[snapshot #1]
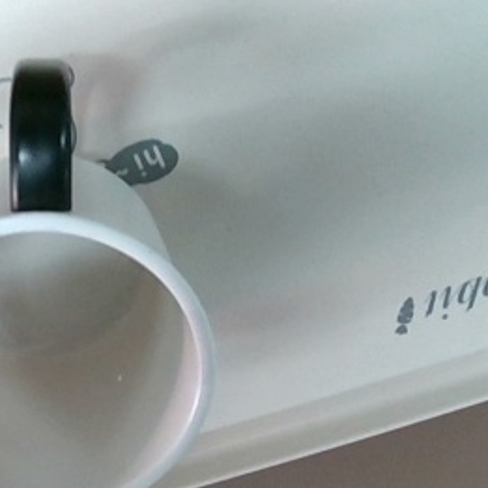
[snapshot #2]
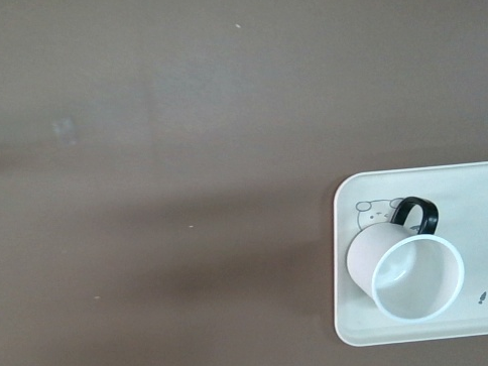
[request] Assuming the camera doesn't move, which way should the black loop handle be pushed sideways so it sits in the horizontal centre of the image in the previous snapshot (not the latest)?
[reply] right
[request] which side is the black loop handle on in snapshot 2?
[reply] right
